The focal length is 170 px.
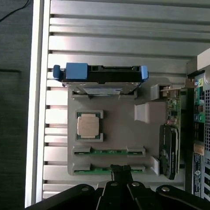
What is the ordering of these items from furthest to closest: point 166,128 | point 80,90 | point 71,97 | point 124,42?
1. point 124,42
2. point 71,97
3. point 166,128
4. point 80,90

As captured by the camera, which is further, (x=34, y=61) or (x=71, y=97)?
(x=34, y=61)

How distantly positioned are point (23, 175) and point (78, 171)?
3.473 ft

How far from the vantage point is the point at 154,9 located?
1.252ft

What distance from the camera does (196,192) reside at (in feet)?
1.132

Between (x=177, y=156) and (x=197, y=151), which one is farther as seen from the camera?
(x=197, y=151)

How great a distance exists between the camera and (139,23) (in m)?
0.381

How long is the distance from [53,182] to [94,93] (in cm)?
21.6

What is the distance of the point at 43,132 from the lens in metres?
0.372

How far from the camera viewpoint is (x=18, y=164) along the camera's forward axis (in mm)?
1202

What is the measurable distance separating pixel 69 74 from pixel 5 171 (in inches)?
50.47

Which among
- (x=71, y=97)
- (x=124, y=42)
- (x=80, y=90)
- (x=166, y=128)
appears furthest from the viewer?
(x=124, y=42)

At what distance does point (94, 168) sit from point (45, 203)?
0.282 meters

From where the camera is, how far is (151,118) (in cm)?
22.6

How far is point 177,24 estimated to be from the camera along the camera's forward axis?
37.9 cm

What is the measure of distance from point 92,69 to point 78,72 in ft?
0.058

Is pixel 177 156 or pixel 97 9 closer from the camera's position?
pixel 177 156

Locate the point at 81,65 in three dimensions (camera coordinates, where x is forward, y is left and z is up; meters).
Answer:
(0.215, 0.028, 0.048)

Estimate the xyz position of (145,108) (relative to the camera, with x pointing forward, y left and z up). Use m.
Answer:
(0.232, -0.055, -0.004)

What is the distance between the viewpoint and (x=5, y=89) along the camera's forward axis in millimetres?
1236

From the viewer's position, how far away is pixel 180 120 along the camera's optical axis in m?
0.284

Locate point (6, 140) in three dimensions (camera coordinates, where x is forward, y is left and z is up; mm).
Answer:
(1213, 681, -248)

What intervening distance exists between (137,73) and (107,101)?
156 mm
